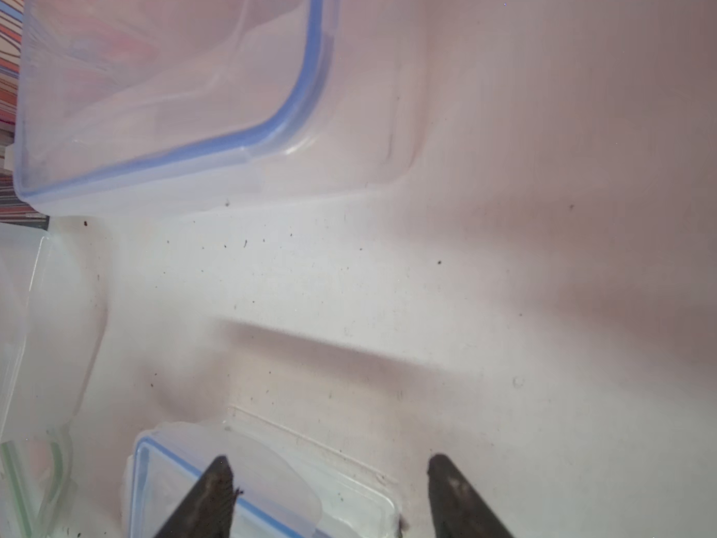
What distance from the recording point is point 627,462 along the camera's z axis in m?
0.122

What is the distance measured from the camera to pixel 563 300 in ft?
0.437

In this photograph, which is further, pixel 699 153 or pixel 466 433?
pixel 466 433

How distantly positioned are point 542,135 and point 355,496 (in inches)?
6.71

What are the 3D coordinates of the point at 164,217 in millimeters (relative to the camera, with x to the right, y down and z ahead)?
(-156, -38, 266)

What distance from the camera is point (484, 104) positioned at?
0.494 ft

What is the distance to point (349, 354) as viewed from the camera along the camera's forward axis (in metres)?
0.174

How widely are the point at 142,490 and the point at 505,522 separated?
0.180 metres

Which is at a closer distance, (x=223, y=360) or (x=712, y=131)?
(x=712, y=131)

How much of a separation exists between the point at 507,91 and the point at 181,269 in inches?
9.02

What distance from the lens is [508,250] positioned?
143mm

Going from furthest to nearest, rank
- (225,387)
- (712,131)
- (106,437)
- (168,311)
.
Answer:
(106,437)
(168,311)
(225,387)
(712,131)

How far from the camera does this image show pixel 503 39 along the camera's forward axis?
0.488 feet

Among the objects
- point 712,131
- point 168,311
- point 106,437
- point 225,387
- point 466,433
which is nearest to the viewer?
point 712,131

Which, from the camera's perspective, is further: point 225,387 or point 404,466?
point 225,387

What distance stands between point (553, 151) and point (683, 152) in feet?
0.115

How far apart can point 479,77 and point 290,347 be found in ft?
0.498

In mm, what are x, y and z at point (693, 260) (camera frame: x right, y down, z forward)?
(103, -2, 118)

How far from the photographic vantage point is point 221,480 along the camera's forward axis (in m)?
0.083

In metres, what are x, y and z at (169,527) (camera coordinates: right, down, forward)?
(-0.039, 0.049, 0.066)

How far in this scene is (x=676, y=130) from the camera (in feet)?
0.399

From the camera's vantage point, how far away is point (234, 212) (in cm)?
22.3

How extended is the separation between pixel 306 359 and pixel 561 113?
152mm
